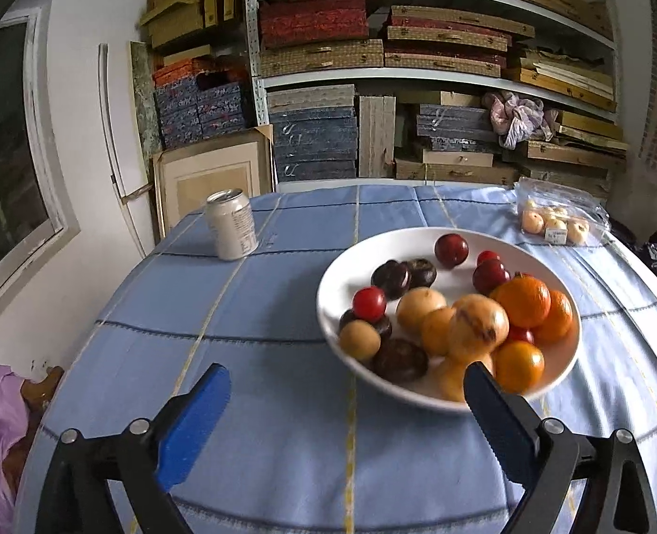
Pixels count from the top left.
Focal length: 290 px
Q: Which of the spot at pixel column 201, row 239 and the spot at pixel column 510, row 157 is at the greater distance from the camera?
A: Of the pair the spot at pixel column 201, row 239 and the spot at pixel column 510, row 157, the one farther out is the spot at pixel column 510, row 157.
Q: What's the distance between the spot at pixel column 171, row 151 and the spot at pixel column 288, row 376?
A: The segment joining the spot at pixel column 171, row 151 and the spot at pixel column 288, row 376 has a length of 1409 mm.
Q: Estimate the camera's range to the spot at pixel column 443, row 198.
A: In camera coordinates, the spot at pixel column 443, row 198 has a depth of 510 mm.
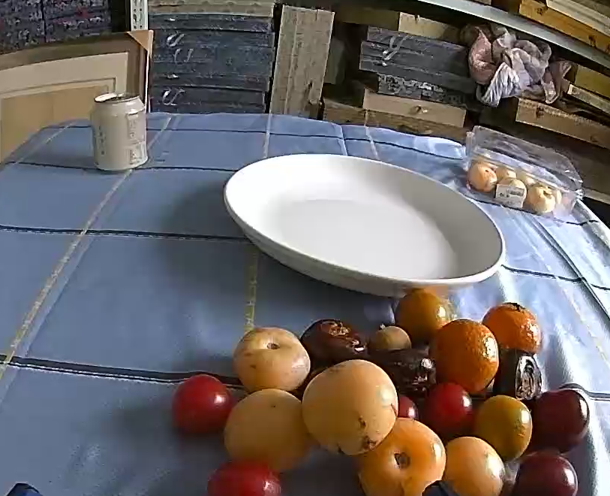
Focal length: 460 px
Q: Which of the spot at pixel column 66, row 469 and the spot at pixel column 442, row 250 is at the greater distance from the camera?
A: Of the pair the spot at pixel column 66, row 469 and the spot at pixel column 442, row 250, the one farther out is the spot at pixel column 442, row 250.
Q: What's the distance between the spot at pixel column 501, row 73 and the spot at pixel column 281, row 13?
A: The segment joining the spot at pixel column 501, row 73 and the spot at pixel column 281, row 13 has a length of 684 mm.
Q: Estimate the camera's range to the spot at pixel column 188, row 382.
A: In camera coordinates, the spot at pixel column 188, row 382 has a depth of 223 mm.
